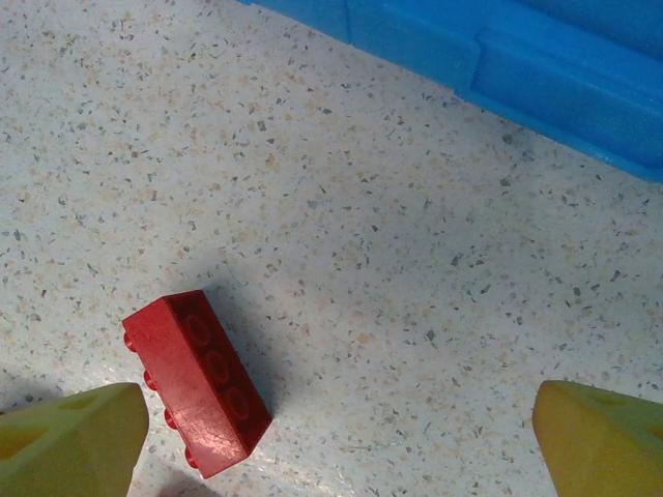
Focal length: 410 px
Operator: What's the range from the camera to the red block seen at (199,381) in cm?
Robot: approximately 14.1 cm
Operator: What's the depth of pixel (494,477) in this frame in cm?
Robot: approximately 16.0 cm
Operator: In this picture, how far from the camera is pixel (290,217) in cm?
Robot: approximately 17.0 cm
Operator: Is pixel (155,378) more than 8.9 cm from where the picture was taken?
Robot: yes
Operator: For this image, determine the depth of pixel (646,286). Use cm.
Robot: approximately 15.4 cm
Operator: Find the depth of pixel (462,279). Use cm.
Robot: approximately 16.2 cm
Operator: Report the depth value at pixel (141,44). Use cm.
Robot: approximately 17.8 cm
Operator: Estimate the distance between the camera and pixel (524,328). Use cm.
Robot: approximately 15.9 cm
